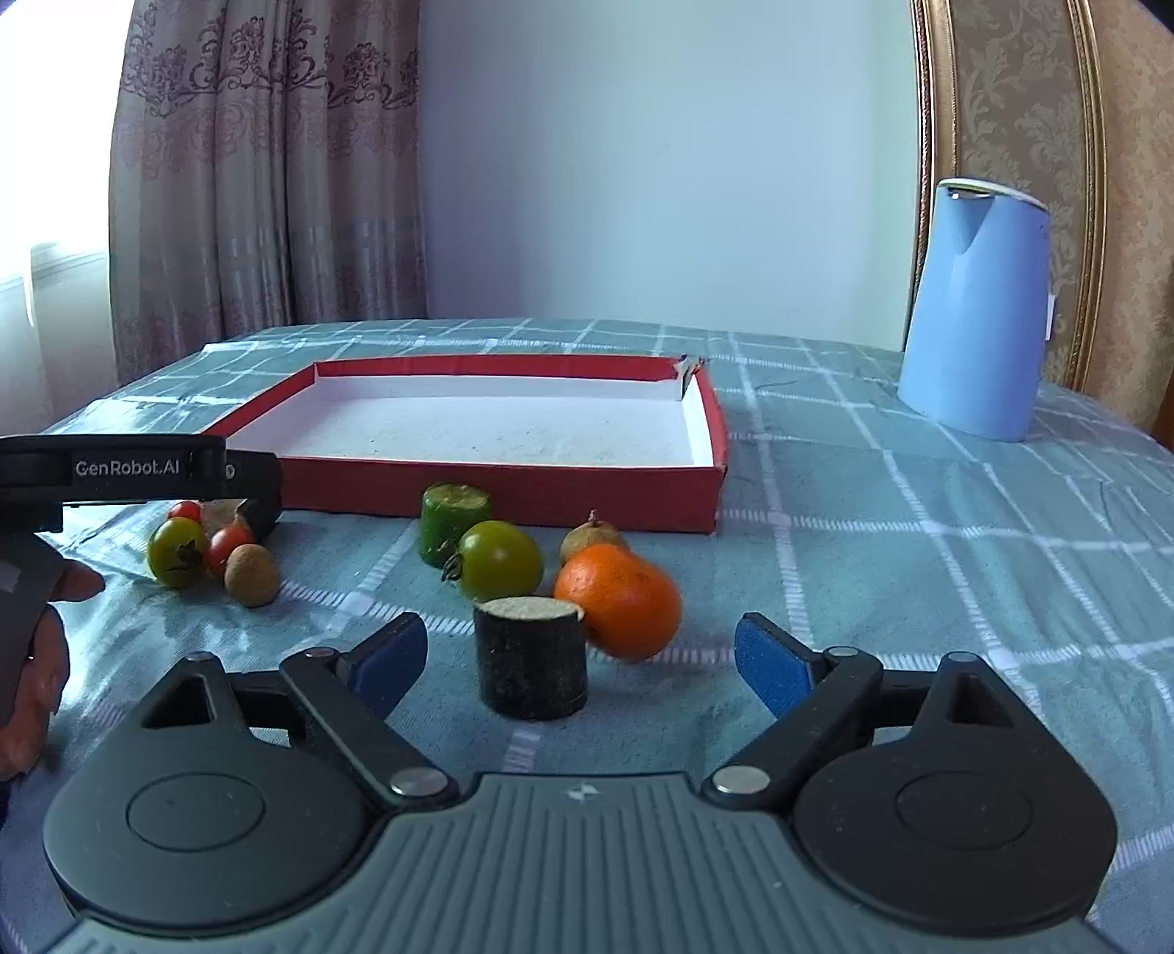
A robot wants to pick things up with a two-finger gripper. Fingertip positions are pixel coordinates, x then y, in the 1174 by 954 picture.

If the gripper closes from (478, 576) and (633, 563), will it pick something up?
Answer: No

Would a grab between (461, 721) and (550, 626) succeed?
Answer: Yes

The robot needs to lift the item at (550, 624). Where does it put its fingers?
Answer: [[455, 640], [610, 736]]

